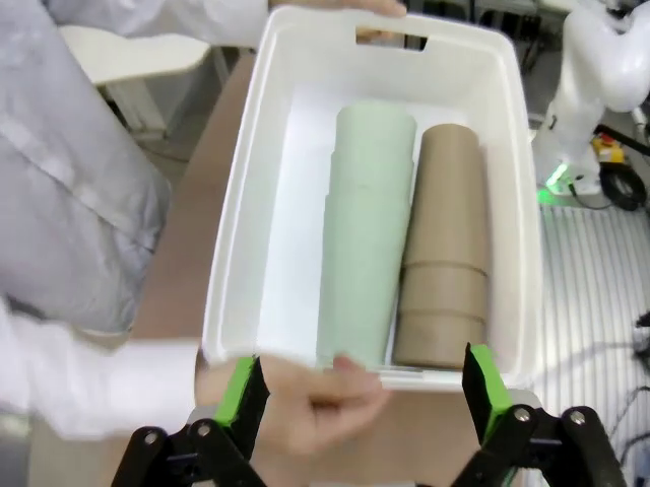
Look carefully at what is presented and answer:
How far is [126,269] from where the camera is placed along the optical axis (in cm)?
62.0

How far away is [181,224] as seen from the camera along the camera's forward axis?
1.978ft

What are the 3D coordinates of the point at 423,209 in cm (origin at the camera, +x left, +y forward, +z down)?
(-8.5, 31.5, -3.6)

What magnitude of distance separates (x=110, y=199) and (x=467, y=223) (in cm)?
54.5

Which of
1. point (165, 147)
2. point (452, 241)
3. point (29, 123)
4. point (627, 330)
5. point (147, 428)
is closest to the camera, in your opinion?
point (147, 428)

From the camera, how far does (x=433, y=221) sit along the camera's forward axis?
304 millimetres

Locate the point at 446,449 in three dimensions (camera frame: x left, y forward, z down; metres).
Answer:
(-0.156, 0.411, 0.259)

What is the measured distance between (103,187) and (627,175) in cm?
120.9

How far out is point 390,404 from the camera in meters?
0.45

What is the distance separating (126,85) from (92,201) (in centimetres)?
172.1

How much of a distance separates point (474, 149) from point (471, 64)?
103 mm

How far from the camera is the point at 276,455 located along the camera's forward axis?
423mm

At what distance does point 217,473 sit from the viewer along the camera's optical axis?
75mm

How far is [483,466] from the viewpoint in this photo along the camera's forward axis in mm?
68

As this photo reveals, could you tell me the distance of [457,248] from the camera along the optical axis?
0.29m

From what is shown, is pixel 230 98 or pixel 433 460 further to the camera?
pixel 230 98

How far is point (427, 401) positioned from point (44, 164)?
1.972ft

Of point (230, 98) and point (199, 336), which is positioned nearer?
point (199, 336)

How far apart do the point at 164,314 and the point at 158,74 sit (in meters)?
0.71

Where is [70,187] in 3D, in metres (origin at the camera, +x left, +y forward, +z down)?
(0.370, 0.438, -0.091)

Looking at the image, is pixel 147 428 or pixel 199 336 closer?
pixel 147 428

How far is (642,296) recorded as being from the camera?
0.61m

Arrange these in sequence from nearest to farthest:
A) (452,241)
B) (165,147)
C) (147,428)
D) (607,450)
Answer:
1. (607,450)
2. (147,428)
3. (452,241)
4. (165,147)
